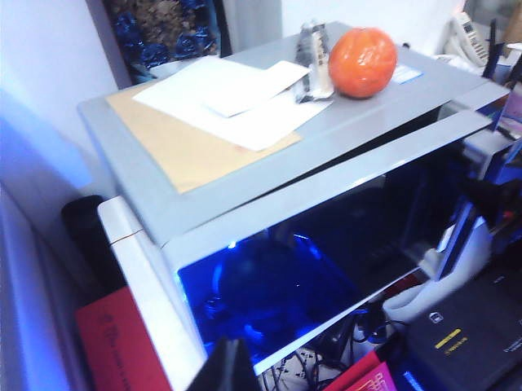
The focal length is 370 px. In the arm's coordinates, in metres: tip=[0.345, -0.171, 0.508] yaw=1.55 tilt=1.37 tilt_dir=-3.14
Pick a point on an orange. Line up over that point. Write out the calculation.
Orange: at (363, 62)
Spot straight below the gripper: below the image
Gap right in the image ~ 0.101 m
Gap up in the image ~ 0.356 m
Image right, in the arm's axes = (cos(yaw), sin(yaw)) = (cos(1.55), sin(1.55)) = (0.021, 1.000)
Image up, in the arm's axes = (-sin(yaw), cos(yaw)) = (-1.000, 0.021)
Move = gap right * image right + gap up * image up = 0.101 * (0.021, 1.000) + 0.356 * (-1.000, 0.021) = (-0.354, 0.108) m
Goal = tip + move = (0.345, -0.171) + (-0.354, 0.108) = (-0.009, -0.063) m
Length of the move = sqrt((-0.354)**2 + 0.108**2) = 0.370 m
Already lined up (within 0.02 m)? 0.370 >= 0.02, so no
